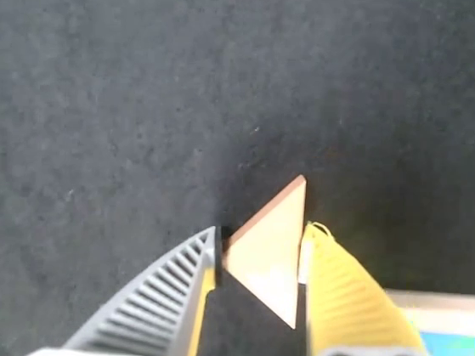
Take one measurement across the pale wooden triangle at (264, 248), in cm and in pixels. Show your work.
Physical size ≈ 2.2 cm
Edges: (228, 246), (299, 251)
Apparent size = sqrt((299 - 228)^2 + (251 - 246)^2) = 71 px
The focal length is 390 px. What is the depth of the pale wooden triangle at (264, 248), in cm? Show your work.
Distance from the camera = focal length * physical size / apparent size = 390 * 2.2 / 71 = 12.1 cm
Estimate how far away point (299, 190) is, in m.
0.110
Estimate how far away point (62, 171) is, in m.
0.109
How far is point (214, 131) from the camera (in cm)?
10.4
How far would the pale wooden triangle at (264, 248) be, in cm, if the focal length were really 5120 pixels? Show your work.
Distance from the camera = focal length * physical size / apparent size = 5120 * 2.2 / 71 = 158.6 cm
